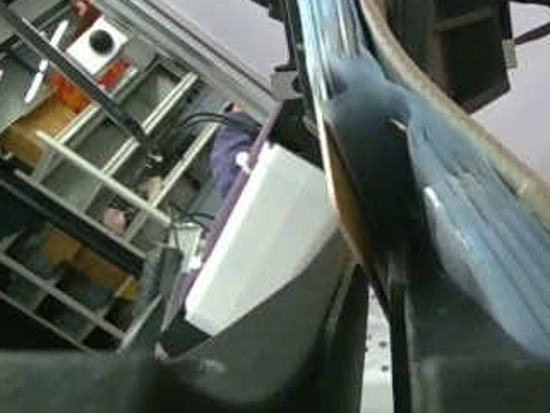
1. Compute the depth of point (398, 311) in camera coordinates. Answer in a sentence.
The distance from the camera to point (398, 311) is 96 mm.
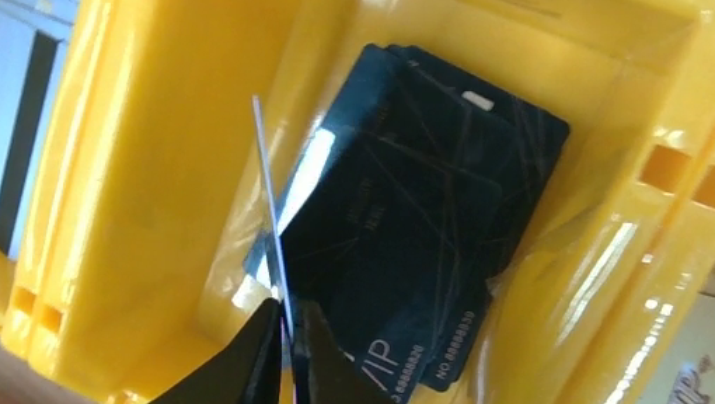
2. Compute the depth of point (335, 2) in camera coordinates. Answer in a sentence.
The distance from the camera to point (335, 2) is 192 mm.
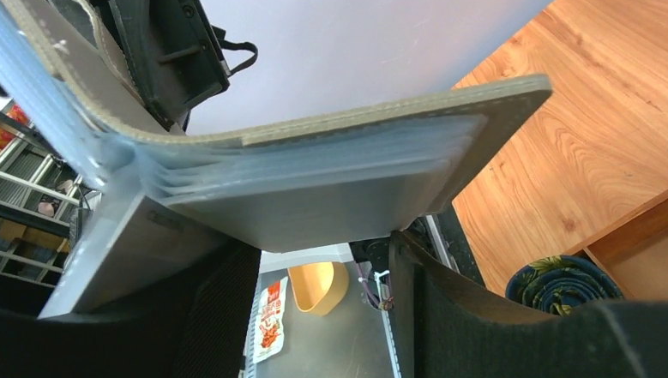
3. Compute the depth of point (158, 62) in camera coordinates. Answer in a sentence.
The distance from the camera to point (158, 62) is 164 mm.
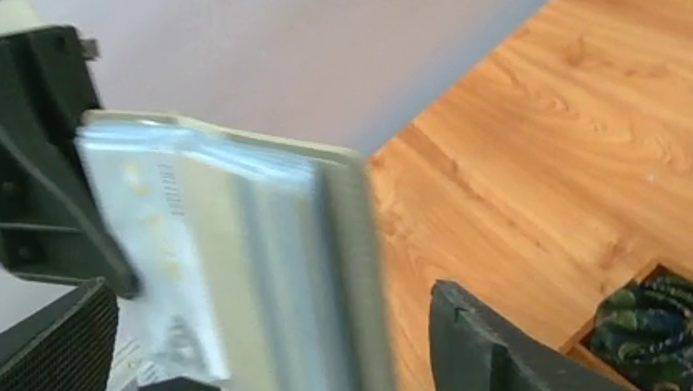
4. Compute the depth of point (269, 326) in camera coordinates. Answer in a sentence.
The distance from the camera to point (269, 326) is 206 mm.
